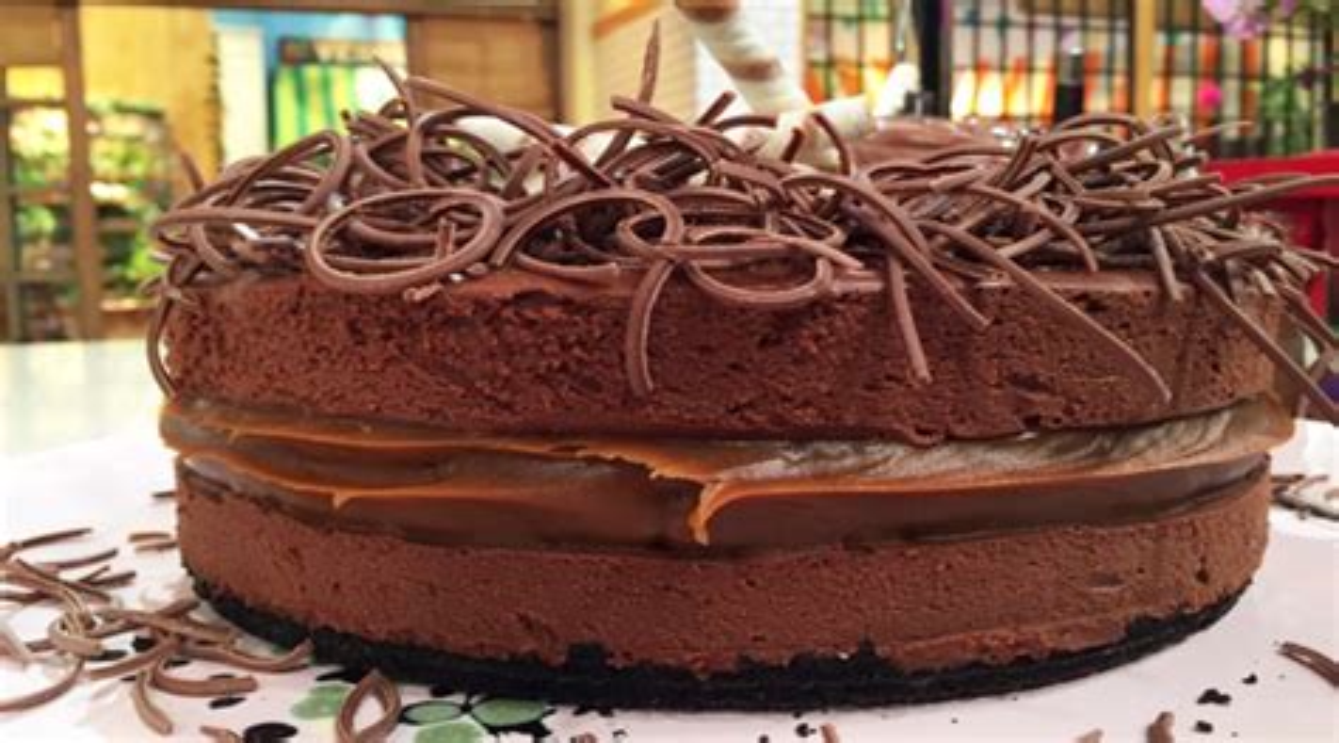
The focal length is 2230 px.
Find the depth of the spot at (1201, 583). 52.2 cm
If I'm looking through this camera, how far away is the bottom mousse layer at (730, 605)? 47.8 cm
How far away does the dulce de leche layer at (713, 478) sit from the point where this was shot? 46.1 cm
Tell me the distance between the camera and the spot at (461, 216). 48.5 cm
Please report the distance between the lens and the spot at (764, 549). 47.6 cm
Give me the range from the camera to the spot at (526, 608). 48.6 cm
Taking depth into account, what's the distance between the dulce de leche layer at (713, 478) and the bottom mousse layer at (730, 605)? 3.3 cm
